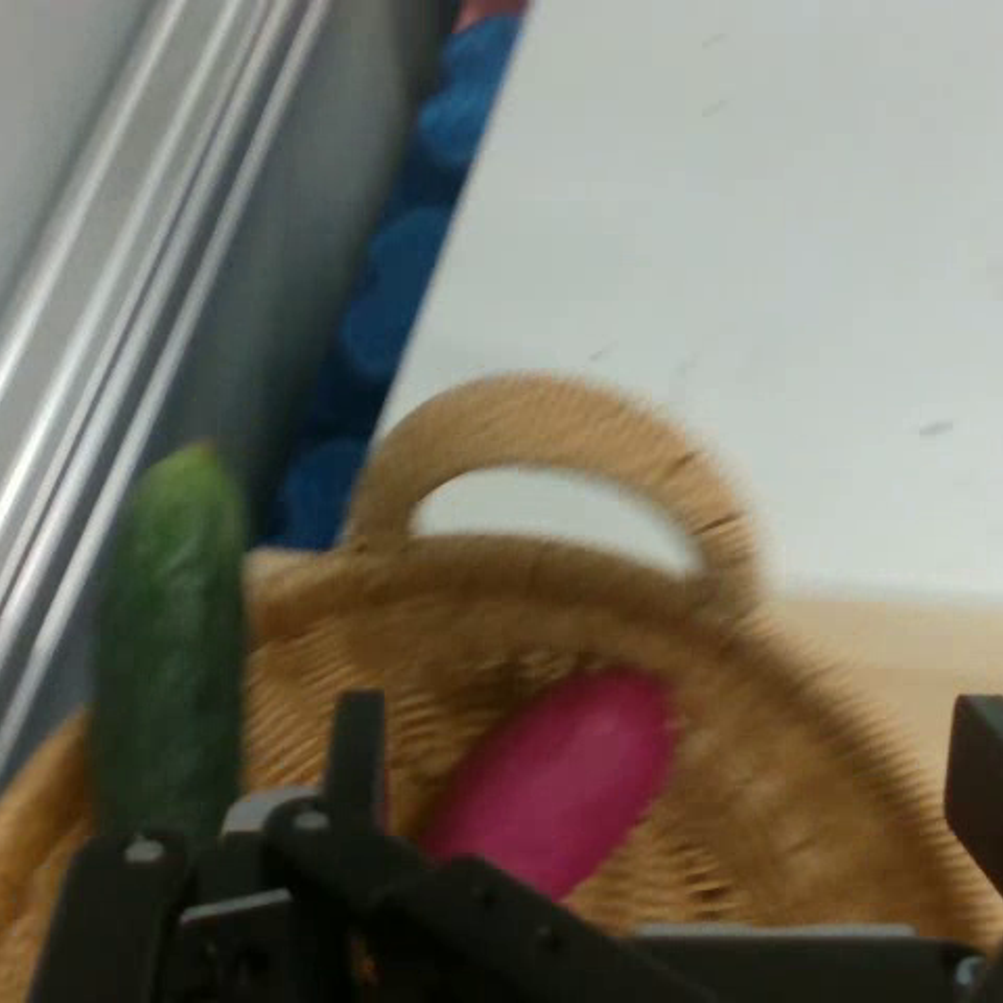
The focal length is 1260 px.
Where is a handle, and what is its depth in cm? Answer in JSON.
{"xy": [561, 427], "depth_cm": 29.4}
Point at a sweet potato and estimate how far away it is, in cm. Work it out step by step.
Location: (561, 778)
Edges: (504, 725), (622, 844)
Size in pixels = √((622 − 504)² + (844 − 725)²) = 168 px
Physical size ≈ 4.3 cm
Depth = focal length × physical size / size in pixels = 1260 × 4.3 / 168 = 32.2 cm
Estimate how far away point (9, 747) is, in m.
0.518
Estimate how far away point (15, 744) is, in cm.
52.0
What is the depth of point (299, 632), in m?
0.354
